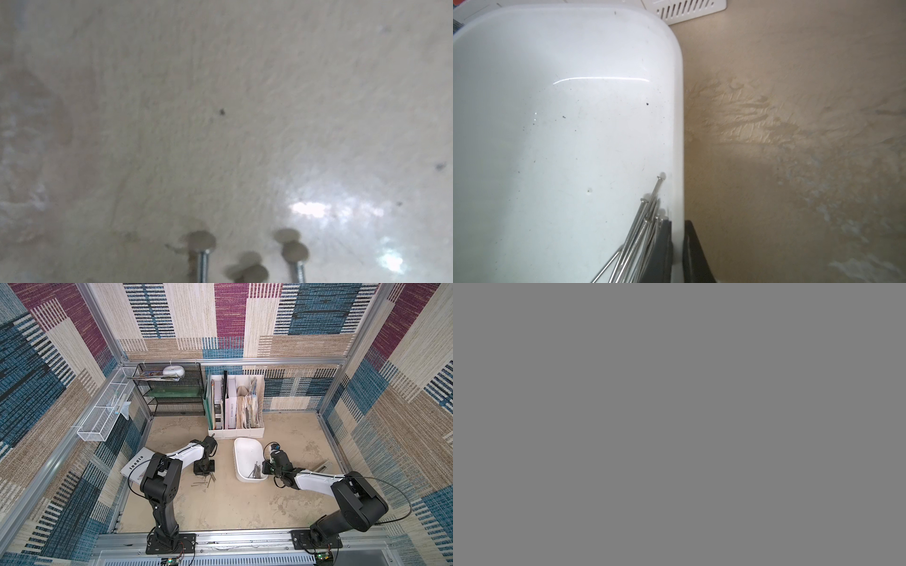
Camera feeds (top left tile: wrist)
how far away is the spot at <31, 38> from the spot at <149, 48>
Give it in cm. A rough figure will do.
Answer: Approximately 2 centimetres.
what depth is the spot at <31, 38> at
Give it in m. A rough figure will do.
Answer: Approximately 0.05 metres.
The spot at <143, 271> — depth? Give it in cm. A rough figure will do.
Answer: Approximately 7 centimetres.
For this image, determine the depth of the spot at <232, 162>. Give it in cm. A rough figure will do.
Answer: Approximately 6 centimetres.
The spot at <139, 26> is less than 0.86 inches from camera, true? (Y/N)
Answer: N.
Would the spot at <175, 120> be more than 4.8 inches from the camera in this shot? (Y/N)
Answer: N.
